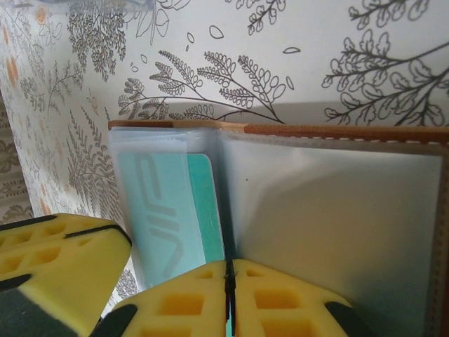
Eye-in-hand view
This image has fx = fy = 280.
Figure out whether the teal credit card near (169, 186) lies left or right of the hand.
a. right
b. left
b
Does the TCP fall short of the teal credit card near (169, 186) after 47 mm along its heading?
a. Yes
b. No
b
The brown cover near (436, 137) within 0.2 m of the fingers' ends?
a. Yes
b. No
a
